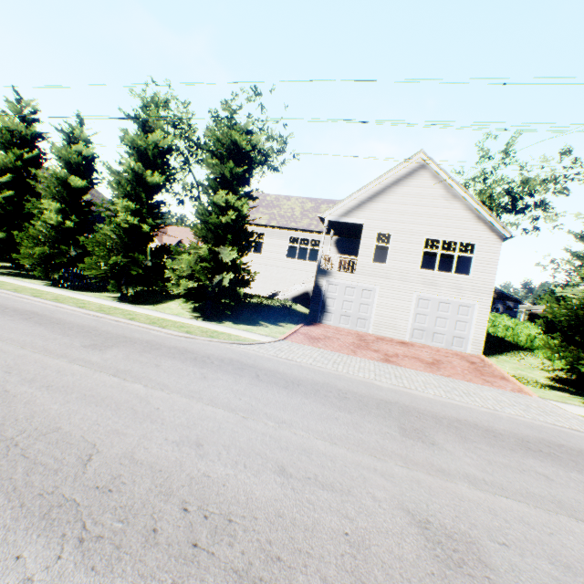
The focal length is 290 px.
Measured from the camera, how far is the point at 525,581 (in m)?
2.86

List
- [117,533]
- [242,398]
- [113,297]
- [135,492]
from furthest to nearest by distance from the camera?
[113,297] > [242,398] > [135,492] > [117,533]

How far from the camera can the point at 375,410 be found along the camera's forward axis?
6699 millimetres

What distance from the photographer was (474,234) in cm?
1680

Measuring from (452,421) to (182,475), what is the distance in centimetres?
613

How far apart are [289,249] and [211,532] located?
33.4m

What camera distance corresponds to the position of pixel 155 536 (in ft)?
8.75

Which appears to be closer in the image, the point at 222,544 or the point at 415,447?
the point at 222,544

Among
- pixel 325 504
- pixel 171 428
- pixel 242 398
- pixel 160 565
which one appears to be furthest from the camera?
pixel 242 398

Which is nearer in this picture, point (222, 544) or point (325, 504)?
point (222, 544)

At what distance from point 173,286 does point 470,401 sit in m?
13.4

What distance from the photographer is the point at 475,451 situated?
550 cm

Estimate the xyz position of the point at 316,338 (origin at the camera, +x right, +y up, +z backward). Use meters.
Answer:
(1.23, -2.34, -14.86)

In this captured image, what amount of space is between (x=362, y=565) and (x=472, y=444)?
420 centimetres

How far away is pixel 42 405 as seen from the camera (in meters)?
4.49

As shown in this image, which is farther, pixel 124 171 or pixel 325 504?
pixel 124 171

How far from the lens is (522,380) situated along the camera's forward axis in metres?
13.5

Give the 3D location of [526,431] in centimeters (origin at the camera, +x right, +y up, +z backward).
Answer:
(565, -334, -702)

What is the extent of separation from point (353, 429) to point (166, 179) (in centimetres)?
1755

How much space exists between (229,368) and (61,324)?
6092 millimetres

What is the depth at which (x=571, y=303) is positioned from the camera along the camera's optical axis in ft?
40.6

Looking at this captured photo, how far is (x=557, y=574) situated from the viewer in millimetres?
3010

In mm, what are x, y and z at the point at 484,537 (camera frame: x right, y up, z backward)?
(2209, -2817, -3357)
